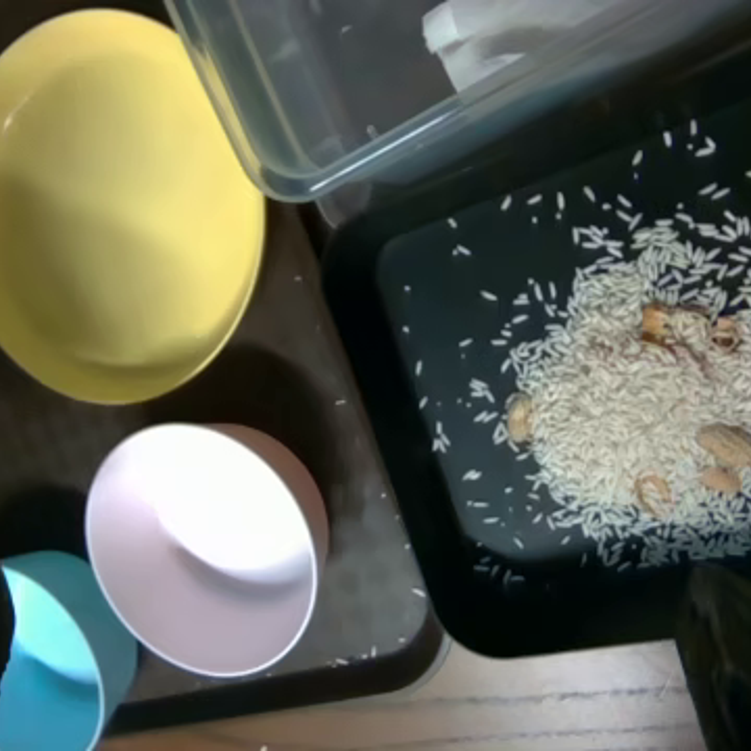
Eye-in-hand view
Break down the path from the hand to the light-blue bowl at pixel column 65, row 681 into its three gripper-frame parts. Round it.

17 centimeters left, then 27 centimeters down, then 22 centimeters forward

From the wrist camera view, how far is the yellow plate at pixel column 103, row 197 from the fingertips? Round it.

approx. 30 centimeters

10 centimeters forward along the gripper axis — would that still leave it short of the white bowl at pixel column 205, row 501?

yes

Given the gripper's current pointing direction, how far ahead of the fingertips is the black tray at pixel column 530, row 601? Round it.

approx. 16 centimeters

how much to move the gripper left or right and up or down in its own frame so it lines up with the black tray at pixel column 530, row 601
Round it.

9 centimeters right, then 15 centimeters down

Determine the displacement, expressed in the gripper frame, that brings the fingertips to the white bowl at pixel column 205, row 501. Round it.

7 centimeters left, then 13 centimeters down, then 22 centimeters forward

